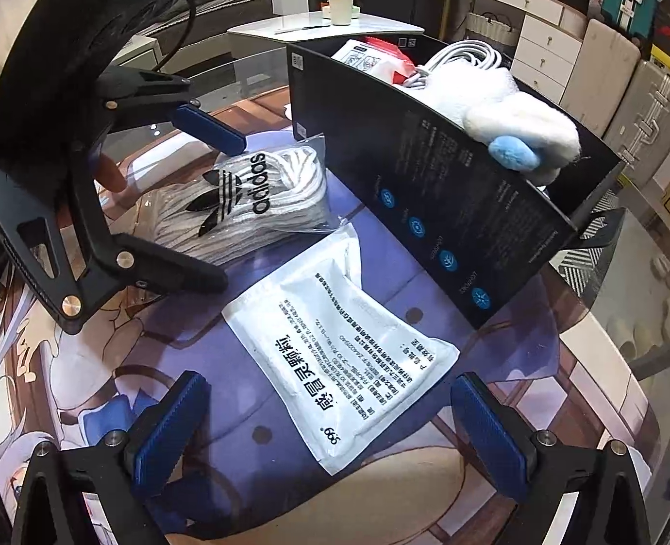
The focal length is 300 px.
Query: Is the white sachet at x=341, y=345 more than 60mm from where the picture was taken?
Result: Yes.
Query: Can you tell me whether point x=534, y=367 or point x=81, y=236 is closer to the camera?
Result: Point x=81, y=236 is closer.
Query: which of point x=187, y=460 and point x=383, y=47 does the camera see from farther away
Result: My answer is point x=383, y=47.
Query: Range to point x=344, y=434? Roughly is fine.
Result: Roughly 96mm.
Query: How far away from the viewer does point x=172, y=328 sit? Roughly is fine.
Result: About 123mm from the camera.
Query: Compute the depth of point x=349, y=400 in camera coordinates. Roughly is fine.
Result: Roughly 100mm from the viewpoint.
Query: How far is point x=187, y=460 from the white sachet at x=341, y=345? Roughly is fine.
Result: Close to 81mm.
